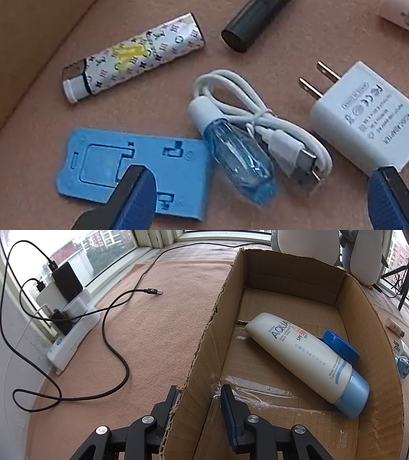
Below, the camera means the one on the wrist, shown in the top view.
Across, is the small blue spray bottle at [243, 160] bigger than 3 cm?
no
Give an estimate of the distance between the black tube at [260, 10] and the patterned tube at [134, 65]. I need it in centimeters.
Roughly 7.2 cm in a straight line.
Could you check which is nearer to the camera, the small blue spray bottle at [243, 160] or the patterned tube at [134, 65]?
That would be the small blue spray bottle.
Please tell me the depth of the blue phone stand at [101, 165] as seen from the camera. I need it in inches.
About 7.1 in.
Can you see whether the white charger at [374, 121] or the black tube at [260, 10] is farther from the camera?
The more distant is the black tube.
